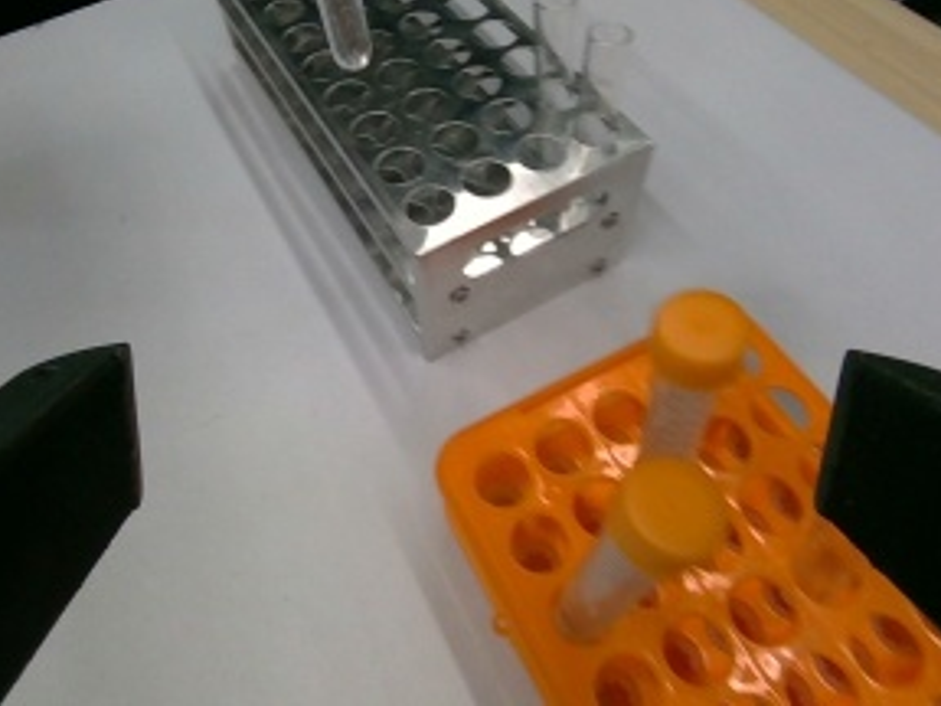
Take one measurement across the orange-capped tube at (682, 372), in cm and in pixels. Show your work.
True size ≈ 1.7 cm
Edges: (652, 371), (733, 376)
Size in pixels = √((733 - 652)² + (376 - 371)²) = 81 px
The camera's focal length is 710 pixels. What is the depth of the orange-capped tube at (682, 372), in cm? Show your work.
Depth = focal length × true size / size in pixels = 710 × 1.7 / 81 = 14.9 cm
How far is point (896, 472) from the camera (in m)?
0.08
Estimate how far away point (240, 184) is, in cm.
37.1
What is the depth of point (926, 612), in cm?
7.7
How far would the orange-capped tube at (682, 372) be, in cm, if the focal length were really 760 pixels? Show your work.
Depth = focal length × true size / size in pixels = 760 × 1.7 / 81 = 16.0 cm
